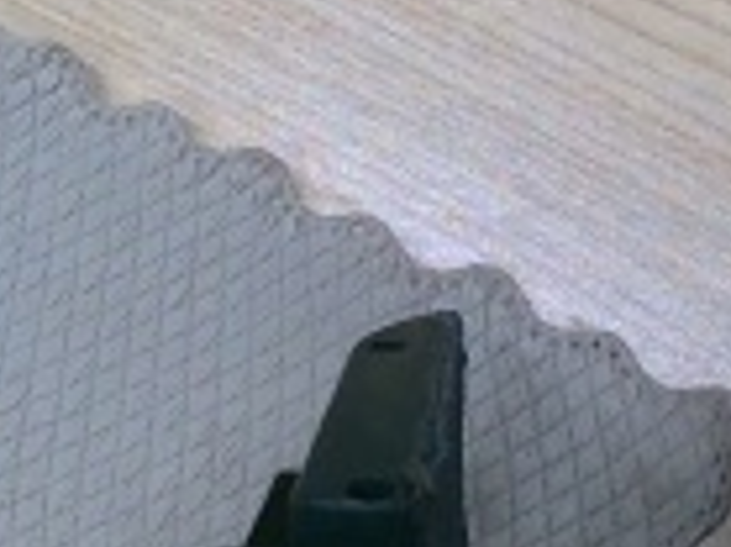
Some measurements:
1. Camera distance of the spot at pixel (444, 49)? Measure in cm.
13.5
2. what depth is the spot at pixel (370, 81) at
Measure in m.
0.135
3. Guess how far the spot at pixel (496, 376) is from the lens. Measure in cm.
10.7
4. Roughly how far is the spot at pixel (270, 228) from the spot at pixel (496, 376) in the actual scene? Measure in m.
0.033
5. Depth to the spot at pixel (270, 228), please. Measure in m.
0.127
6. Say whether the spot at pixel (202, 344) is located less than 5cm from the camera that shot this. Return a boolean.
False
